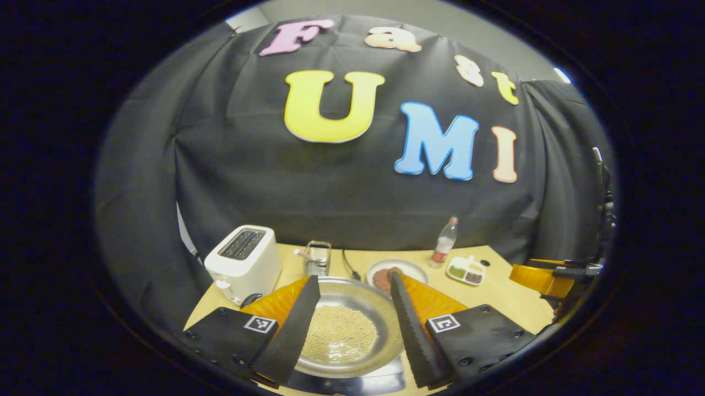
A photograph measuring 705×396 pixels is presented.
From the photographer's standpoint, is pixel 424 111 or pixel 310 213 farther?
pixel 310 213

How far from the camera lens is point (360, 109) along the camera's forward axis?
17.53 inches

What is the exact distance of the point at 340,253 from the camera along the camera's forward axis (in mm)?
600

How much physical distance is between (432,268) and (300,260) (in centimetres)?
45.9

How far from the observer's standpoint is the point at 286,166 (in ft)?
1.634

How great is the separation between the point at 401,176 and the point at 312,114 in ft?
1.140

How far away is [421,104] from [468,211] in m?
0.514

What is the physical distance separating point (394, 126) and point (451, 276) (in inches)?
22.89

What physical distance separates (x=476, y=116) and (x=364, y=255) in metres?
0.729

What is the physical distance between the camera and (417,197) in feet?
1.914

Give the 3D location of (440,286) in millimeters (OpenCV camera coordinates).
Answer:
(281, 315, 440)

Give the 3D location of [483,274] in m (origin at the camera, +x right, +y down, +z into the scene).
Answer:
(0.483, 0.314, 0.449)

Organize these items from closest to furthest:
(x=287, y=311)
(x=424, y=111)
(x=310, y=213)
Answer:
(x=287, y=311) < (x=424, y=111) < (x=310, y=213)

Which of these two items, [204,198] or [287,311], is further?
[204,198]

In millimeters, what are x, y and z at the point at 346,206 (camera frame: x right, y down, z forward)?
(-15, 28, 580)

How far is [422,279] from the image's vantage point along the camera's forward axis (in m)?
0.471

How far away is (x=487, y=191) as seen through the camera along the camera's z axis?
58.0 cm

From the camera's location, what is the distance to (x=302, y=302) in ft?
0.314

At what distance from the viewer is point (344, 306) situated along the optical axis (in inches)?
13.58

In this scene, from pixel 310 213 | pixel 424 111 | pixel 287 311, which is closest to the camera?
pixel 287 311

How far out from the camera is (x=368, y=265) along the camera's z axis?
1.805ft

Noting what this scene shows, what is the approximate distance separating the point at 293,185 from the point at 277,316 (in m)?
0.494

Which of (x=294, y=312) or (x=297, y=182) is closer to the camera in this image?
(x=294, y=312)
